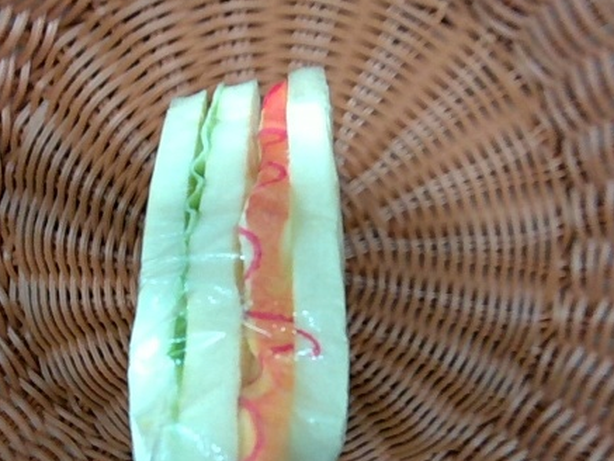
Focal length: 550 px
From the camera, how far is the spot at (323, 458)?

Close to 110 mm.

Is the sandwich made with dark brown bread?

No, the bread is white.

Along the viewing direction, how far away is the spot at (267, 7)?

The spot at (267, 7) sits about 195 mm away.

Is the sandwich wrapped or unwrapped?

Wrapped in clear plastic

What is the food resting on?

It is resting in a brown woven wicker basket.

